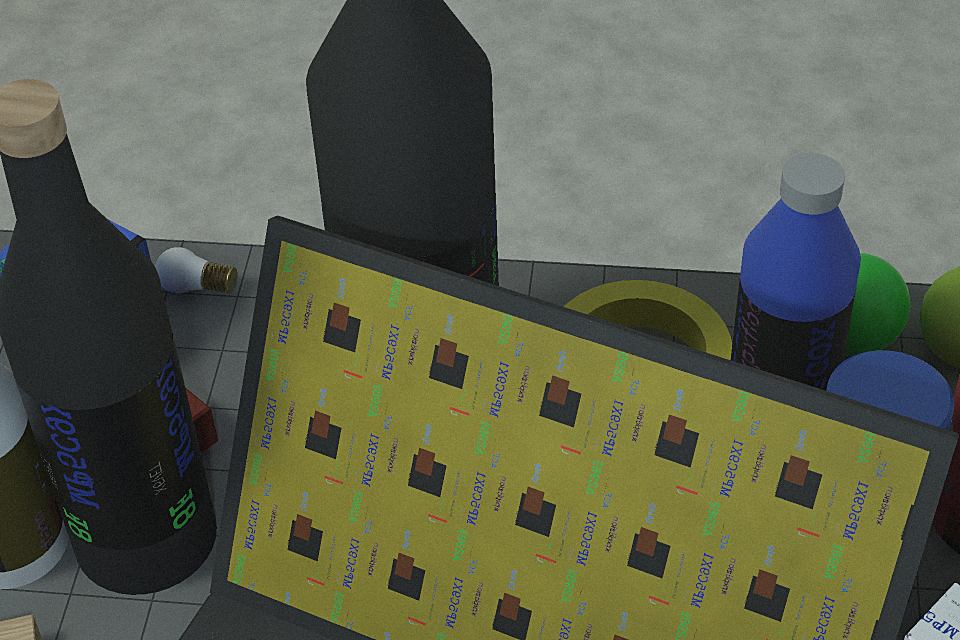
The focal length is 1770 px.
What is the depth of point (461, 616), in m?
0.85
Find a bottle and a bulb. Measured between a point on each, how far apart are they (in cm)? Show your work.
Bottle: pixel (798, 278), depth ≈ 87.2 cm
Bulb: pixel (193, 272), depth ≈ 104.8 cm
Difference in the image plane ≈ 32.7 cm
Depth difference = 104.8 − 87.2 = 17.6 cm
Total distance = √(difference in the image plane² + depth difference²) = √(32.7² + 17.6²) = 37.1 cm
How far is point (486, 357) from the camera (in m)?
0.81
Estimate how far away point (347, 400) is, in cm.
84.5
